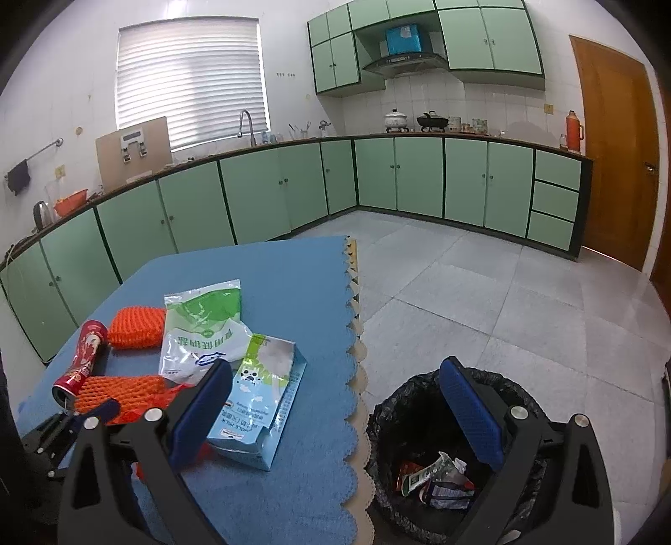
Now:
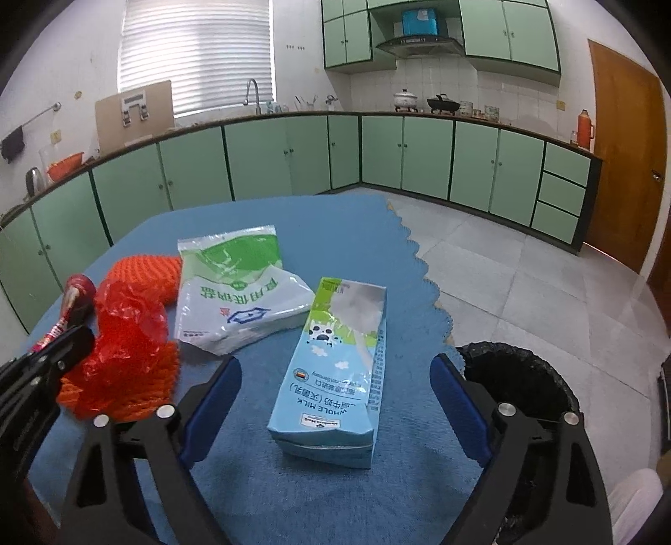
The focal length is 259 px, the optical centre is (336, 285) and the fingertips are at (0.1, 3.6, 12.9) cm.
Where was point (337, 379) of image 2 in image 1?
[252, 408]
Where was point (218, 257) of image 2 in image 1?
[195, 309]
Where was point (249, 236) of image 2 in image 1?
[218, 291]
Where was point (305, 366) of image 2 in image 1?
[233, 398]
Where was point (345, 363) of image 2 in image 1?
[261, 397]
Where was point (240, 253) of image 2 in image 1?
[211, 306]
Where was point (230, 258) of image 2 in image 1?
[203, 310]
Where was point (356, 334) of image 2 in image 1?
[273, 376]
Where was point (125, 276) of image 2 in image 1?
[125, 325]
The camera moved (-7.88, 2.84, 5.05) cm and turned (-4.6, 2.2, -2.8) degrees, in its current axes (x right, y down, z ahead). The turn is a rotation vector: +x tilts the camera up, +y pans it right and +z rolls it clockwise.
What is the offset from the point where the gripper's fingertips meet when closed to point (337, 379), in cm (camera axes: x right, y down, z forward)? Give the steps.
Same point in image 1: (252, 408)
Lens distortion: too large to triangulate
Estimated depth ~ 13.7 cm
Right of the camera ~ 0.1 cm
Down from the camera ~ 5.2 cm
Offset = (right, down, depth) - fingertips = (0.1, 5.2, 13.7) - (0.1, 3.6, 12.9) = (0.0, 1.6, 0.8) cm
If I closed now, would that point be between the fingertips? maybe
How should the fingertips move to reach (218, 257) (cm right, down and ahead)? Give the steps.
Same point in image 1: (195, 309)
Lens distortion: too large to triangulate
Estimated depth ~ 24.8 cm
Right of the camera ~ -12.2 cm
Down from the camera ~ -3.0 cm
Offset = (right, down, depth) - fingertips = (-12.2, -3.0, 24.8) - (0.1, 3.6, 12.9) = (-12.3, -6.6, 11.9) cm
If I closed now, would that point be between the fingertips? no
